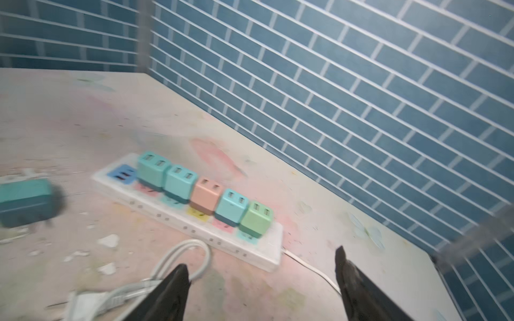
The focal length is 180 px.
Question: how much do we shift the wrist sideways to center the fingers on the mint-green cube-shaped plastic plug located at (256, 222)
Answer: left by 5 mm

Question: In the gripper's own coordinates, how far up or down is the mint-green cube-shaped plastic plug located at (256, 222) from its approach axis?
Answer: down by 106 mm

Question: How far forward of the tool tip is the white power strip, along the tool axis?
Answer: 130 mm

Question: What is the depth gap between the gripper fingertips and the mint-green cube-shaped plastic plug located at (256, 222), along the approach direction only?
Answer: 150 mm

